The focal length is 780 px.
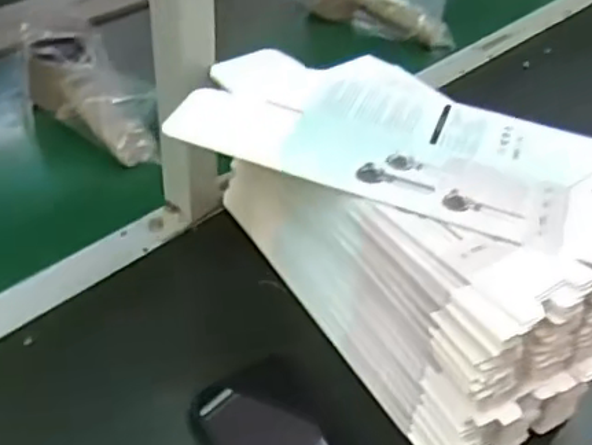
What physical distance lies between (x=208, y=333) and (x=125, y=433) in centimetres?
9.3

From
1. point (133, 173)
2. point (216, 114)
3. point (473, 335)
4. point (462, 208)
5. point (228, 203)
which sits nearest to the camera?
point (473, 335)

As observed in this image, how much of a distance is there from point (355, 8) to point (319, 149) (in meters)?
0.457

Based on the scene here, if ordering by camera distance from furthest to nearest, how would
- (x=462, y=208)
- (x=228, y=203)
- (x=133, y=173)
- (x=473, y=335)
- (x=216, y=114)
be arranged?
1. (x=133, y=173)
2. (x=228, y=203)
3. (x=216, y=114)
4. (x=462, y=208)
5. (x=473, y=335)

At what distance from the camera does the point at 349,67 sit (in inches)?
21.21

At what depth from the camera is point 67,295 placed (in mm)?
527

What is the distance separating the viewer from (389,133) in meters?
0.476

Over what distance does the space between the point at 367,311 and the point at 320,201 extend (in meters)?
0.073

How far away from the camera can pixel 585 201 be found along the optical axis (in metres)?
0.444

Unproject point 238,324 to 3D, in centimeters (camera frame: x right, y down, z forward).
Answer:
(-3.9, 6.9, 52.5)

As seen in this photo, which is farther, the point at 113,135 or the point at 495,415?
the point at 113,135

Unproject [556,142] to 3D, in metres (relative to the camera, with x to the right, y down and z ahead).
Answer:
(0.159, -0.049, 0.486)

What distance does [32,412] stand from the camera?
0.453 m

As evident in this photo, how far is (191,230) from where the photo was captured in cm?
58.5

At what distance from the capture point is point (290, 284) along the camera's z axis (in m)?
0.557

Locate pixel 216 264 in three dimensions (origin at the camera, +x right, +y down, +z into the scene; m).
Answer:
(-0.058, 0.031, 0.564)

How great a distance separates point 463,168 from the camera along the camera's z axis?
457 mm

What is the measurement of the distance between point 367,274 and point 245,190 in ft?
0.525

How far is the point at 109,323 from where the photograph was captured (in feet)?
1.680

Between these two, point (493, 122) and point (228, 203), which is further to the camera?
point (228, 203)

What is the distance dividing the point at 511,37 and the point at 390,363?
544 millimetres

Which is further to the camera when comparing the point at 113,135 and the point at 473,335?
the point at 113,135

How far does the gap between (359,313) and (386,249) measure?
0.074 m
